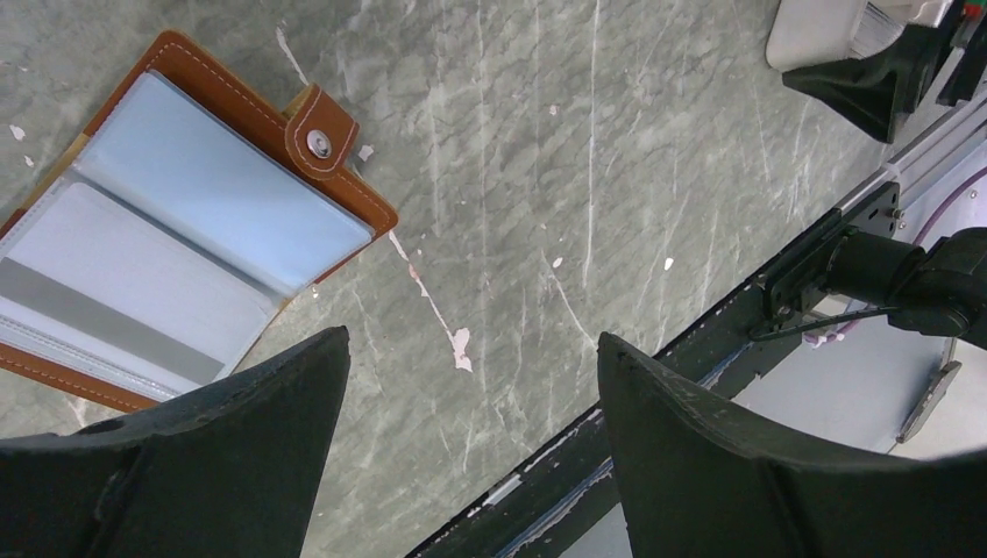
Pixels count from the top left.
how far sideways is the card holder seen at <182, 228> from the tool tip
(in millimeters) Answer in JSON. Count right as positive.

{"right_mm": -121}

Given the gripper's current pointing direction, how far ahead of the fingertips is the card holder seen at <182, 228>? (in millimeters) Answer in JSON.

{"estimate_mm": 64}

